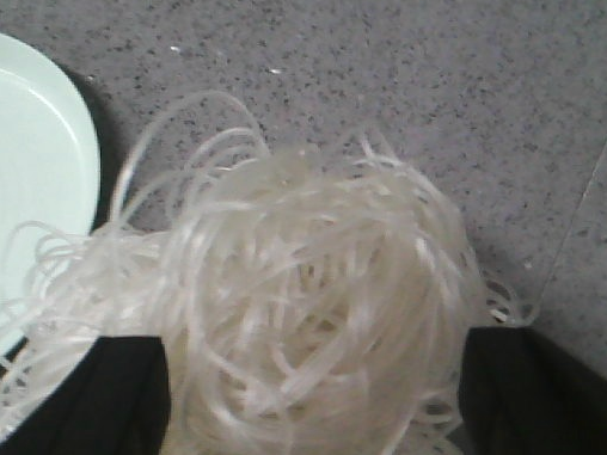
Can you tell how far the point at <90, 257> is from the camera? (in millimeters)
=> 164 mm
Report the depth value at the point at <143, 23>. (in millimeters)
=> 298 mm
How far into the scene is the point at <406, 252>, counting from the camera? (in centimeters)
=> 14.6 cm
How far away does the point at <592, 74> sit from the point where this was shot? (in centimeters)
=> 28.7 cm
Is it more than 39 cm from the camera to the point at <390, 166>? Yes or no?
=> no
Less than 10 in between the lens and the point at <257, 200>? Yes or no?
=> yes
